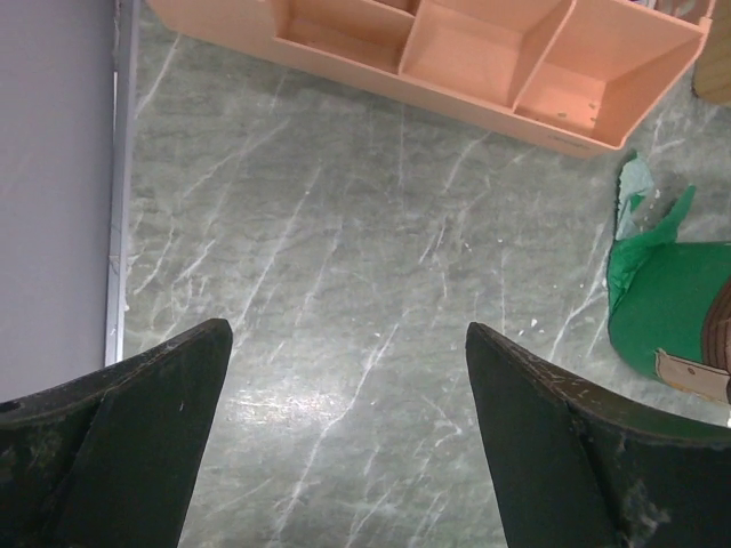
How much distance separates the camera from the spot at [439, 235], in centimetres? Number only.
34.2
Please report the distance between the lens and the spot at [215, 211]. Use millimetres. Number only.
323
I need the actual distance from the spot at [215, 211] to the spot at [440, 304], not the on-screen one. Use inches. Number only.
7.2
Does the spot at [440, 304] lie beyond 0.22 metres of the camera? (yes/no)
yes
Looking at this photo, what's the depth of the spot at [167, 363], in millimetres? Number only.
108
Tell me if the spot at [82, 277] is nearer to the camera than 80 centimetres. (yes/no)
yes
